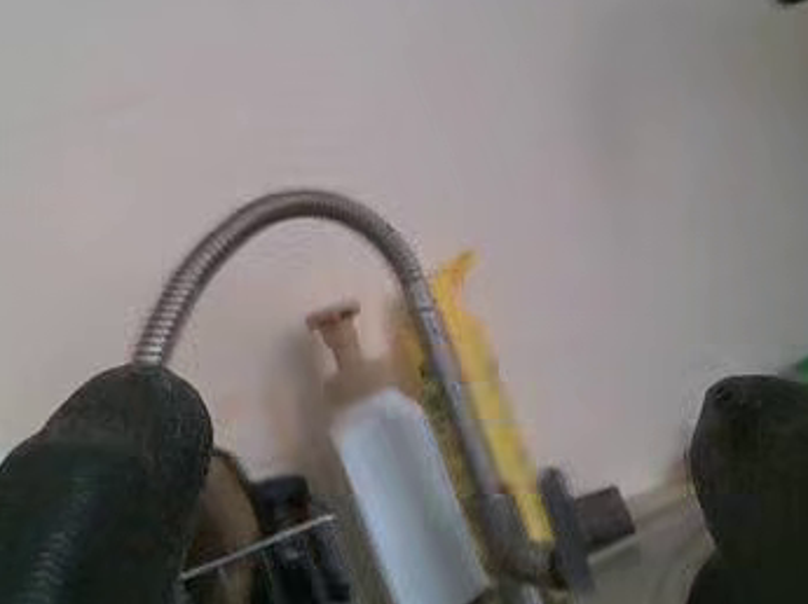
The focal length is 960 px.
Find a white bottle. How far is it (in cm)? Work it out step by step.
Location: (420, 539)
Edge pixels: (347, 476), (437, 443)
Apparent span = √((437 − 347)² + (476 − 443)²) = 96 px
Actual span ≈ 5.5 cm
Depth = focal length × actual span / apparent span = 960 × 5.5 / 96 = 55.0 cm
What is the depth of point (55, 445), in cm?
7.6
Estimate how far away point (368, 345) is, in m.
0.58
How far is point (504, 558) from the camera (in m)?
0.51
